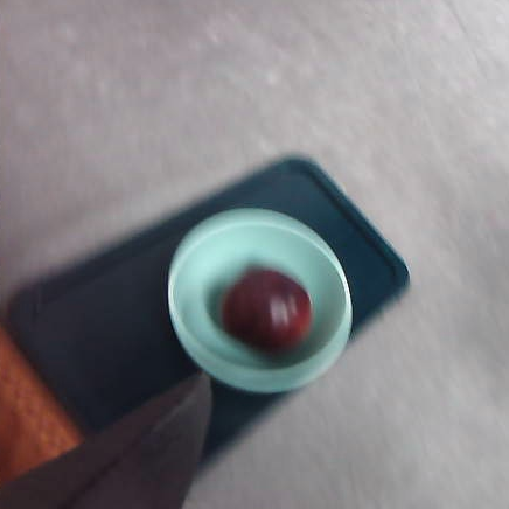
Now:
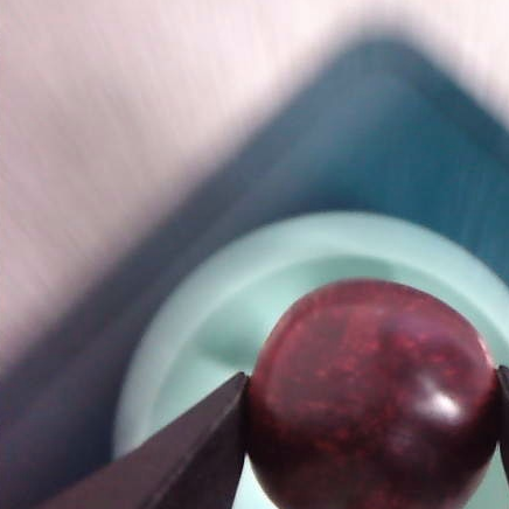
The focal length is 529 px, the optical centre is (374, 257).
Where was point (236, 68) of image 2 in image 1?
[225, 157]
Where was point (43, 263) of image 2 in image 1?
[109, 224]
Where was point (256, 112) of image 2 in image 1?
[232, 179]
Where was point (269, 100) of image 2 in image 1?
[239, 175]
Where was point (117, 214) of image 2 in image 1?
[152, 210]
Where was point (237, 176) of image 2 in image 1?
[218, 205]
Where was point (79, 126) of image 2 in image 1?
[140, 166]
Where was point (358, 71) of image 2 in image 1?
[287, 172]
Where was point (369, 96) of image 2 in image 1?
[290, 183]
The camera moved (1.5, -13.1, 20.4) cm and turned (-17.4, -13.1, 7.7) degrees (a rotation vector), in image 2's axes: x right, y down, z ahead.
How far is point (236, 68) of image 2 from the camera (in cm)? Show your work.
Same point in image 1: (225, 157)
Lens distortion: small
Corrected for the turn = (225, 157) rotated by (17.4, 13.1, -7.7) degrees = (318, -2)
Parallax in x = 318 - 236 = 82 px
Pixels from centre = 318 - 374 = -56 px
Depth = (focal length * move right - pixels from centre * move ahead) / parallax = (529 * 1.5 - (-56) * 20.4) / 82 = (793.5 - (-1142.4)) / 82 = 1935.9 / 82 = 23.6 cm
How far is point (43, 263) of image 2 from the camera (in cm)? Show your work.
Same point in image 1: (109, 224)
Lens distortion: small
Corrected for the turn = (109, 224) rotated by (17.4, 13.1, -7.7) degrees = (225, 92)
Parallax in x = 225 - 43 = 182 px
Pixels from centre = 225 - 374 = -149 px
Depth = (focal length * move right - pixels from centre * move ahead) / parallax = (529 * 1.5 - (-149) * 20.4) / 182 = (793.5 - (-3039.6)) / 182 = 3833.1 / 182 = 21.1 cm
